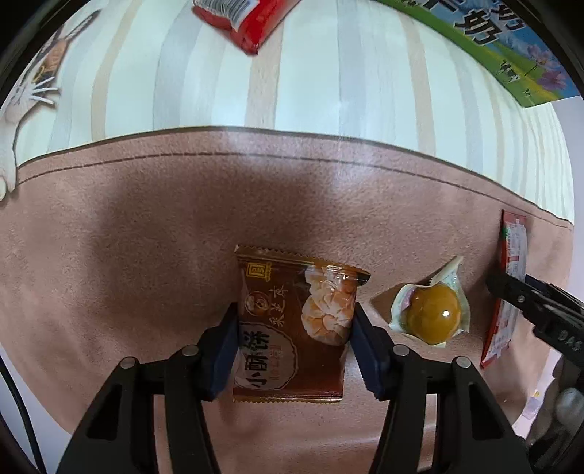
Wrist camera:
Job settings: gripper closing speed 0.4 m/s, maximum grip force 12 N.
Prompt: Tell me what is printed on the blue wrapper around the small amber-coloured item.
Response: The wrapper is clear, not blue.

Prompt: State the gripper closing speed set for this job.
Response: The gripper closing speed is set to 0.4 m/s.

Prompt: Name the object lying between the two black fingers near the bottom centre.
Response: It is a shiny brown packet with pale printed designs.

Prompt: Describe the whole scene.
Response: Several wrapped items lie on a wrinkled cloth that is mostly brownish pink, with a pale striped area along the top. Two black gripper fingers reach in from the bottom, on either side of a shiny brown packet. Other black gripper-like parts can be seen at the right edge.

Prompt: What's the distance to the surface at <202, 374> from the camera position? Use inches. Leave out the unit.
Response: 2.6

